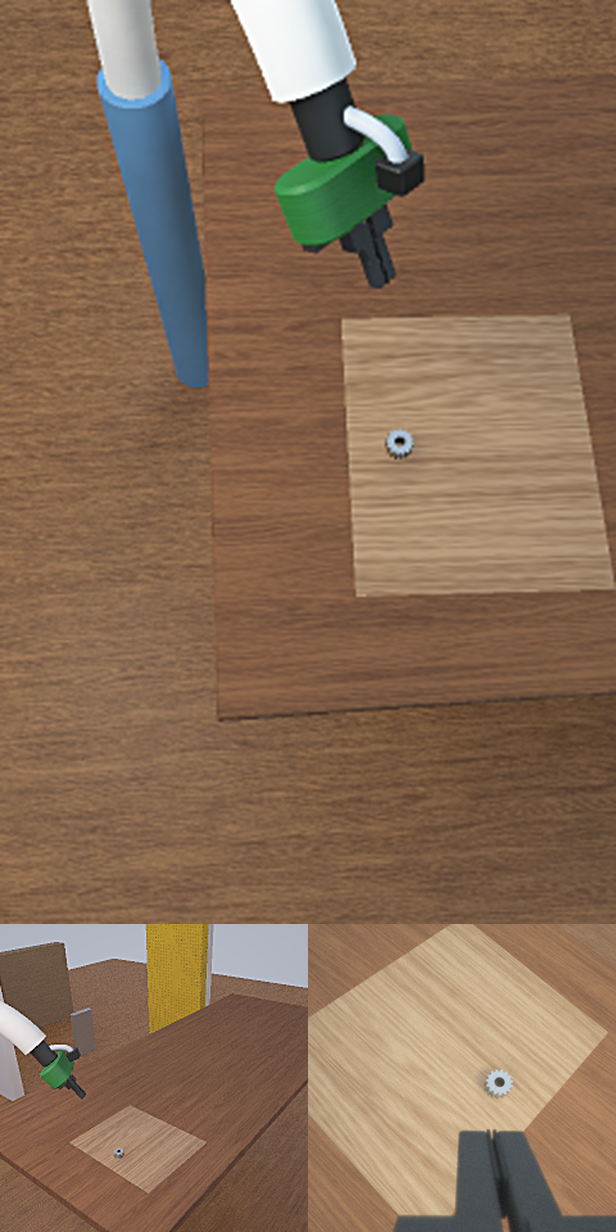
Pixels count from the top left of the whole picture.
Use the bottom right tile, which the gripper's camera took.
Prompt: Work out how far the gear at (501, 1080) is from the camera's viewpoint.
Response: About 28.2 cm

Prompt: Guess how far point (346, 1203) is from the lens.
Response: About 23.8 cm

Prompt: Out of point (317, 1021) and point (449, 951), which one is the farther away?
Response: Point (449, 951)

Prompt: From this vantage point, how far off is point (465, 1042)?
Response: About 30.3 cm

